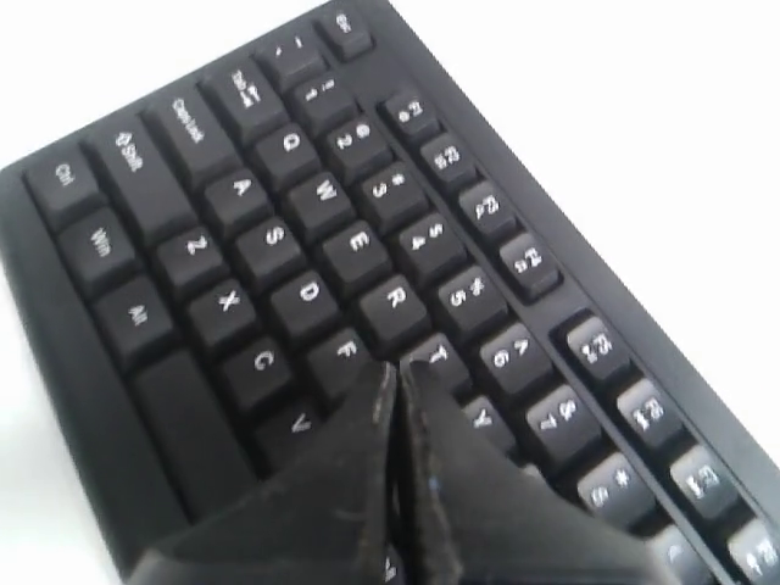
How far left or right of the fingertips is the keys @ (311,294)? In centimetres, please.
Something like 2.1 centimetres to the left.

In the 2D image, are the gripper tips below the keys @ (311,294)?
Yes.

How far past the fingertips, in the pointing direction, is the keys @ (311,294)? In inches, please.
Close to 1.8 inches.

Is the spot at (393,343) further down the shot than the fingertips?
No.

